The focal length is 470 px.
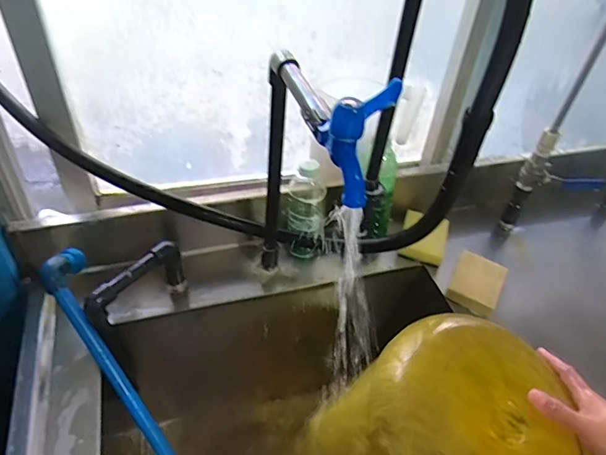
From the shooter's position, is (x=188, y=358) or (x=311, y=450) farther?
(x=188, y=358)

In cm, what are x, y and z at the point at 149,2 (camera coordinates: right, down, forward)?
(-21.3, -31.4, 64.8)

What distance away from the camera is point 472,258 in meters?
0.782

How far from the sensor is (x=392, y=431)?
0.433m

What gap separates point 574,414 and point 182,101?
67.6 cm

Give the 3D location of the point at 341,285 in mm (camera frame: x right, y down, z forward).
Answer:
(38, 56, 454)

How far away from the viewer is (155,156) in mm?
815

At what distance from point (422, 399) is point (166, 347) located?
637 millimetres

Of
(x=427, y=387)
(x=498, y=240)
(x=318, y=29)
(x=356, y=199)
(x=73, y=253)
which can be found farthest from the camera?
(x=498, y=240)

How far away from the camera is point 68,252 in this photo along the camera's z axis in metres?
0.646

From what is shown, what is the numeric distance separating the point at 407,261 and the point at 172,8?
0.543 meters

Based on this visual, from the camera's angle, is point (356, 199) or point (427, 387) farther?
point (427, 387)

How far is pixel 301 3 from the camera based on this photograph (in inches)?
27.93

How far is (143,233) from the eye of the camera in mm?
783

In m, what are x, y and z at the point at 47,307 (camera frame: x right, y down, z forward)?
(-0.385, 0.121, 0.700)

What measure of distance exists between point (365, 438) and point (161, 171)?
0.578 m

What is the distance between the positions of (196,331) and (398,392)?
2.025 feet

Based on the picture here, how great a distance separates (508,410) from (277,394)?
605mm

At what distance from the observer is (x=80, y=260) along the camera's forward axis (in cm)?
65.5

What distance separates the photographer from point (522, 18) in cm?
35.3

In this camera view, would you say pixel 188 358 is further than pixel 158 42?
Yes

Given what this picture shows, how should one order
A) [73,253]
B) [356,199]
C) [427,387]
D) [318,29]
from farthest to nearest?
[318,29] > [73,253] > [427,387] > [356,199]

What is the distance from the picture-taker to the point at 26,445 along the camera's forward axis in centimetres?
54.8
